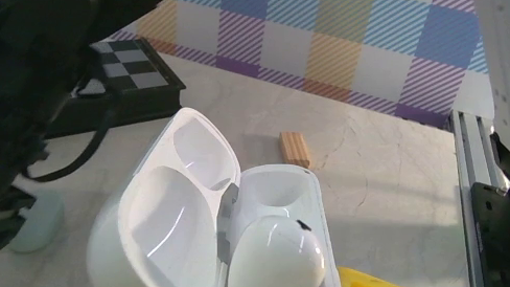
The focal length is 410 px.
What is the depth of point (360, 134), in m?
0.595
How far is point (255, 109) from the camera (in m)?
0.611
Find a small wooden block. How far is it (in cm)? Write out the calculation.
Position in the image: (293, 140)
Opposite edges: (281, 150), (308, 150)
Span in the image = 308 - 281 = 27 px
Actual span: about 3.4 cm
Depth = focal length * actual span / span in the image = 410 * 3.4 / 27 = 51.6 cm
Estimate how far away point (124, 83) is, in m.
0.538
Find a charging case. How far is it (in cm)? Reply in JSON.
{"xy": [167, 232], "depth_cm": 6.2}
